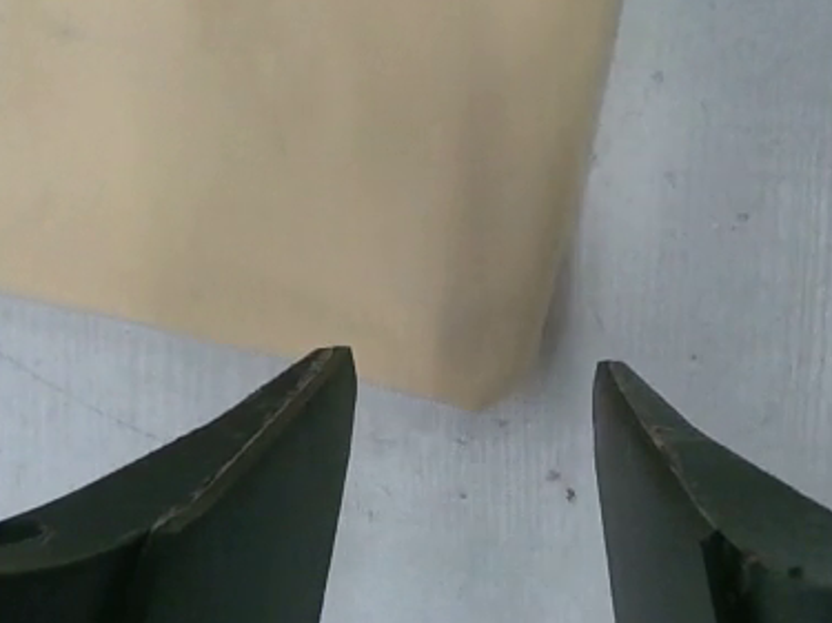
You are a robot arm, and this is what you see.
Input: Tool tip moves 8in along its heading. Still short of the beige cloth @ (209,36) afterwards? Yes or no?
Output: no
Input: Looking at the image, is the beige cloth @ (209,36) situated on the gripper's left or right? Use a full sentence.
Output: From the hand's current position, the beige cloth @ (209,36) is to the left.
